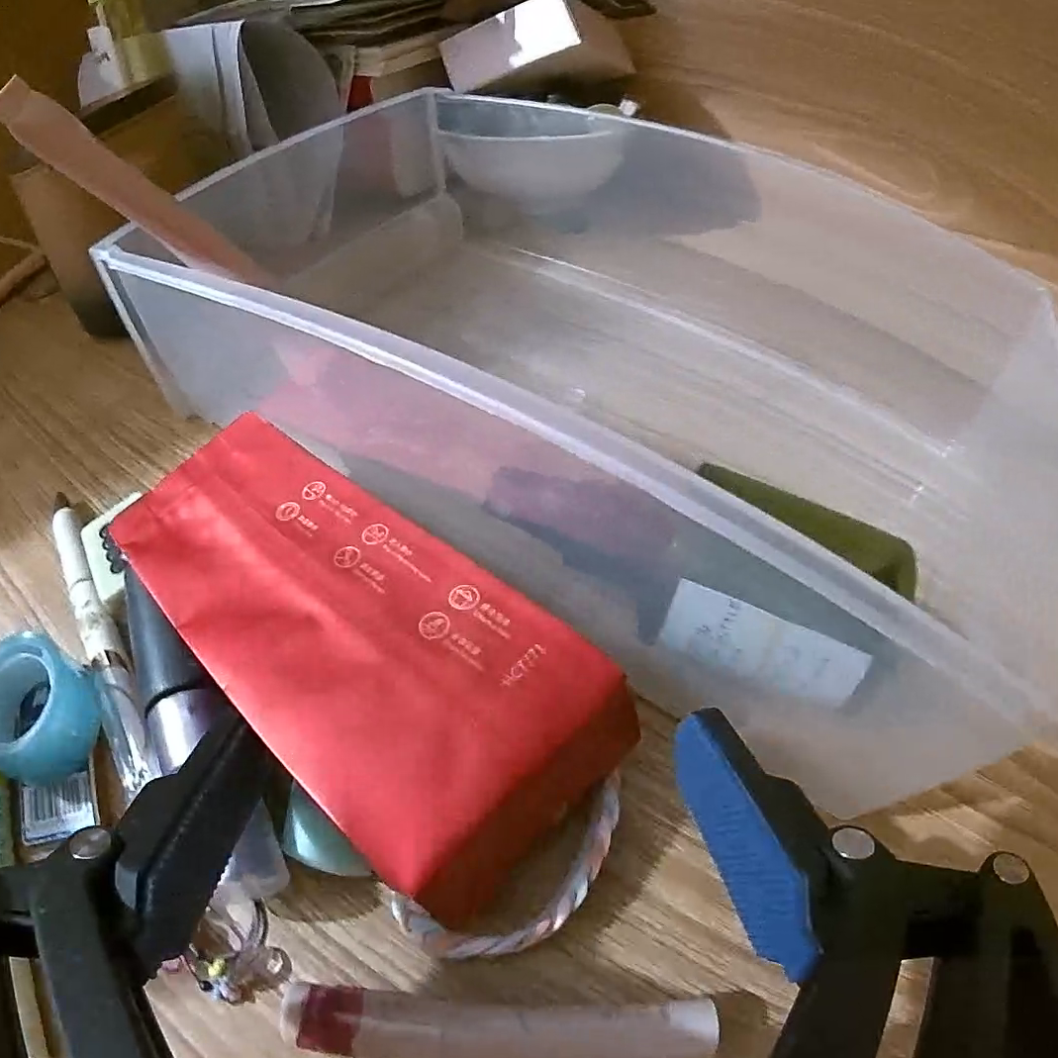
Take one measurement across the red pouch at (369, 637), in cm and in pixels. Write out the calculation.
True size ≈ 5.0 cm
Edge pixels: (268, 745), (454, 548)
Size in pixels = √((454 - 268)² + (745 - 548)²) = 271 px
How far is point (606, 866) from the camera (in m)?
0.115
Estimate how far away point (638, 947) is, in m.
0.104
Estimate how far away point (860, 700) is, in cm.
8.0
